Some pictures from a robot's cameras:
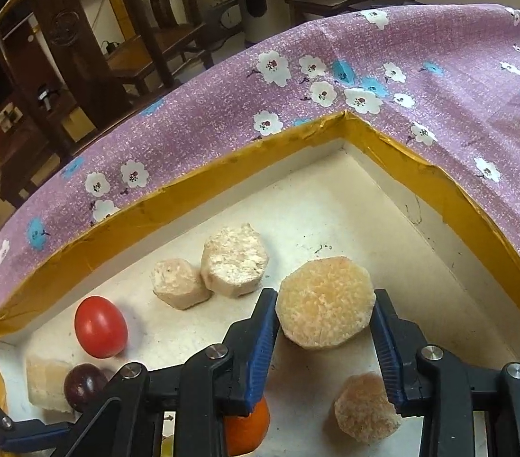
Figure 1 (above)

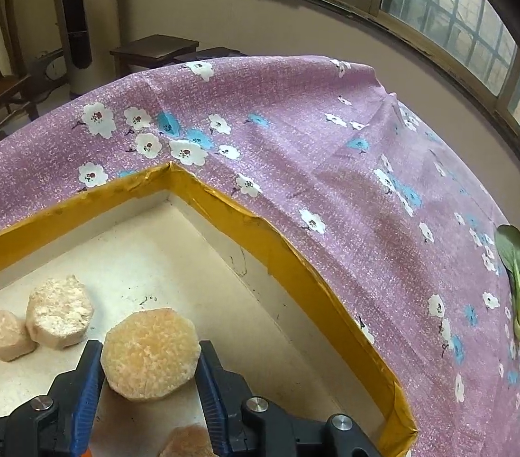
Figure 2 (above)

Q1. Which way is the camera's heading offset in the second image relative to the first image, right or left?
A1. right

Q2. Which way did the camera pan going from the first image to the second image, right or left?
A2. right

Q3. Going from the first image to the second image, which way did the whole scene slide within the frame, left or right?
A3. left

